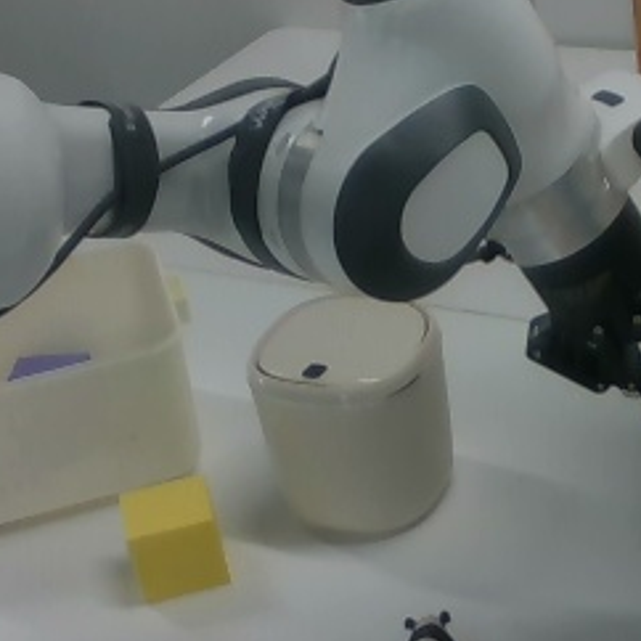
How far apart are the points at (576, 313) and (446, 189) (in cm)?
16.7
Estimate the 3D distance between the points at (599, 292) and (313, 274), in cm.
17.6
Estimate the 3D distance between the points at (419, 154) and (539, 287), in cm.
16.8
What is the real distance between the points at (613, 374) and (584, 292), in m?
0.108
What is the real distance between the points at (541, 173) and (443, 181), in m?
0.083
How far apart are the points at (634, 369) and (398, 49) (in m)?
0.294
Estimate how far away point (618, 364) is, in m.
0.963
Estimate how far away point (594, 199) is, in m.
0.849
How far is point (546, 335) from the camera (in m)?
0.969
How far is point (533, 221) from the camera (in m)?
0.845
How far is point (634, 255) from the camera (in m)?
0.889
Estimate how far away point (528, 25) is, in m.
0.794
